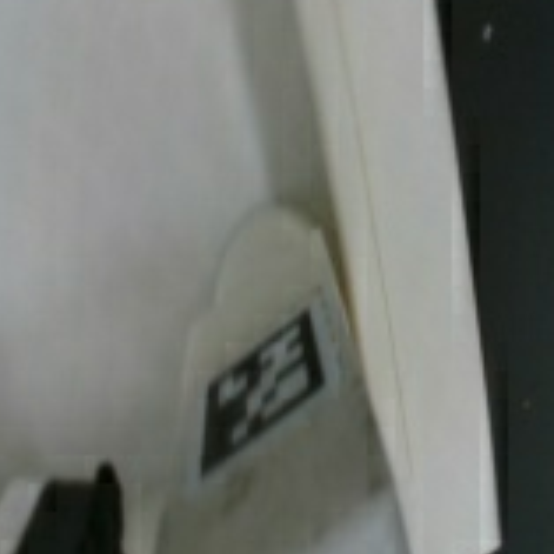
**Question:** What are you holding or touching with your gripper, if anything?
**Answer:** I can't tell for sure, because the view doesn't clearly show my gripper's fingers gripping or touching anything.

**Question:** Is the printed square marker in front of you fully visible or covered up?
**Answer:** The marker's patterned square is fully visible.

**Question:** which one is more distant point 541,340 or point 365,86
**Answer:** point 541,340

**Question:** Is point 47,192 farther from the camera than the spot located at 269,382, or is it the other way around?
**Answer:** point 47,192

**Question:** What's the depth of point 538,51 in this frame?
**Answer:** approx. 14.8 cm

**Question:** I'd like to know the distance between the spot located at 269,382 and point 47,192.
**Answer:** approx. 7.9 cm

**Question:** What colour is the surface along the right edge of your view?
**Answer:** It is very dark, almost black.

